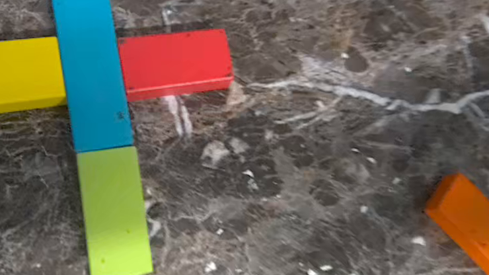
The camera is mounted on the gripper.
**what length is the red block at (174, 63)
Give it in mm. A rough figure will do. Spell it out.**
fifty-nine millimetres

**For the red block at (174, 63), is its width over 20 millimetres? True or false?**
true

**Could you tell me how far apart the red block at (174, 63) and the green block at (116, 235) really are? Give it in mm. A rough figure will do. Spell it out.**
ninety millimetres

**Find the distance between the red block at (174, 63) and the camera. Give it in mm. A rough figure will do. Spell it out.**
two hundred forty millimetres

